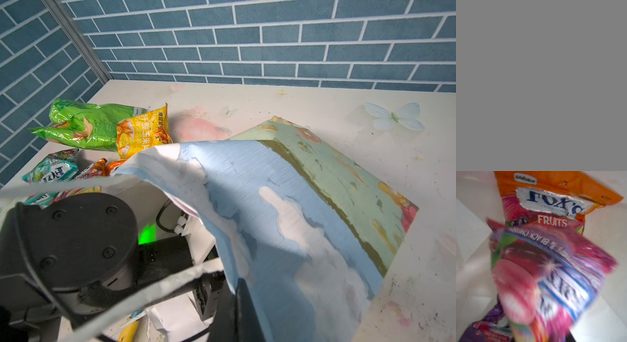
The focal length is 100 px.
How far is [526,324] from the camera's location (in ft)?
0.228

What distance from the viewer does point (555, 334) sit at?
6.9cm

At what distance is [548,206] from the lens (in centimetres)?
12.5

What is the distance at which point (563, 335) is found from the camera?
64 millimetres

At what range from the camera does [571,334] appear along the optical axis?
0.218 ft

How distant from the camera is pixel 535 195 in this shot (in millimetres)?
118

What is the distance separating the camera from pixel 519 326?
0.069 metres

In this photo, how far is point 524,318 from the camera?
0.233 feet

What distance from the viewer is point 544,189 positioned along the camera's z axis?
0.389 ft
